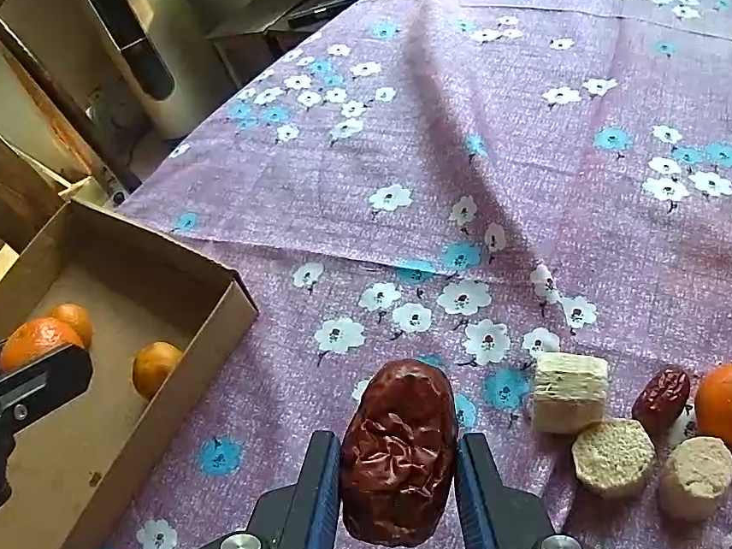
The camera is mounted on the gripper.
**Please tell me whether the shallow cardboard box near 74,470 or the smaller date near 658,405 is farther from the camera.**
The farther one is the shallow cardboard box.

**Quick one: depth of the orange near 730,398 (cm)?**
It's 18 centimeters away.

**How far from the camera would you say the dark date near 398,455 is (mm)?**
Maybe 113 millimeters.

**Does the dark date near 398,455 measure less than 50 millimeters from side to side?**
yes

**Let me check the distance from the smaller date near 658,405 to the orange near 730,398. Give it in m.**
~0.03 meters

